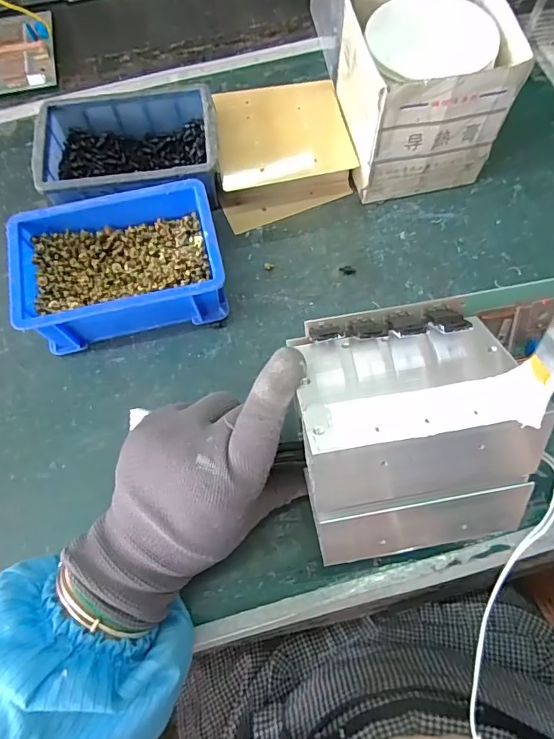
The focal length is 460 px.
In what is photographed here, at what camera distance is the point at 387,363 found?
0.838ft

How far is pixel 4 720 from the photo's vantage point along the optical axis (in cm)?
22.9

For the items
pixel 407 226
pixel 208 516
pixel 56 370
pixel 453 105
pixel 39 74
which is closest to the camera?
pixel 208 516

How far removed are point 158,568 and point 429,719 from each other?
0.222m

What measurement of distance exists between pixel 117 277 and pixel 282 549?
0.234m

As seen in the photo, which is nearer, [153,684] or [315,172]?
[153,684]

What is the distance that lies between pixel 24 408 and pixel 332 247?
27.3 centimetres

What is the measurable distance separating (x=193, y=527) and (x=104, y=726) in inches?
4.12

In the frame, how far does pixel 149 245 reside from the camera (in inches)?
14.49

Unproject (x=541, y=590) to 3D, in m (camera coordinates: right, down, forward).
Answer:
(0.531, 0.444, 0.934)

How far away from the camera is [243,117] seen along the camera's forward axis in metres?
0.406

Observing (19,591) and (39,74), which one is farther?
(39,74)

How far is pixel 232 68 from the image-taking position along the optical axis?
475 mm

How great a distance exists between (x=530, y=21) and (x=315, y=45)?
0.208 metres

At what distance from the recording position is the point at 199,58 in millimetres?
481

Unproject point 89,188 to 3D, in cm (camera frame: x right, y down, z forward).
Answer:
(-14.8, -14.2, 36.6)

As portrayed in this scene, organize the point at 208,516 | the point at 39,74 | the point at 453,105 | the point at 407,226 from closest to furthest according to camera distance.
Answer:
the point at 208,516
the point at 453,105
the point at 407,226
the point at 39,74

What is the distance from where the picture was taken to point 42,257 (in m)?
0.351

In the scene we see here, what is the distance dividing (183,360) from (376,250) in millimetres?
183

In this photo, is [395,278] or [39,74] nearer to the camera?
[395,278]

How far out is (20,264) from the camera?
335 mm

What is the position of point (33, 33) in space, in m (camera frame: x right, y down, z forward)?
(-0.255, -0.352, 0.488)

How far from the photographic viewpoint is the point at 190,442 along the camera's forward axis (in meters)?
0.244
